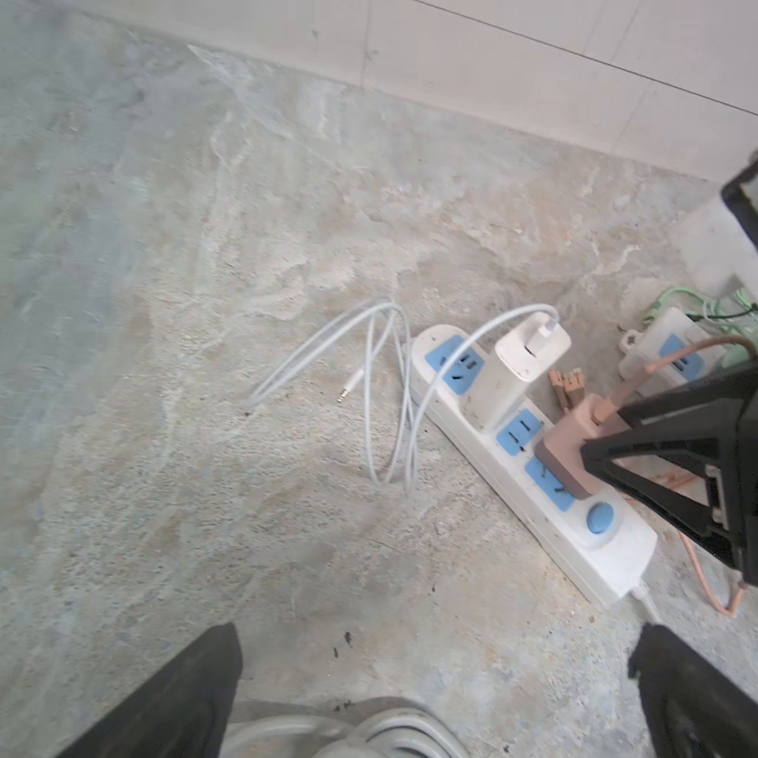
Input: Relative to my fingertips, how far to the side is the white power strip seen at [594, 535]? Round it. Answer in a sentence.
Output: It's 0.09 meters to the right.
Input: How far does the camera sit from the white charger seen at [527, 351]? Round it. Answer in a sentence.
Output: It's roughly 0.22 meters from the lens.
Input: Find the left/right offset of the white charger seen at [527, 351] relative to the tips of the gripper. Round it. Tell me briefly.
Output: Should be 0.05 meters to the right.
Input: Using the camera on my hand, how far up or down is the white charger seen at [527, 351] from where I point? Round it. Tell me briefly.
Output: A correction of 0.01 meters up.
Input: depth of the white power strip seen at [594, 535]
Round it. Tell me briefly.
Output: Roughly 0.25 meters.
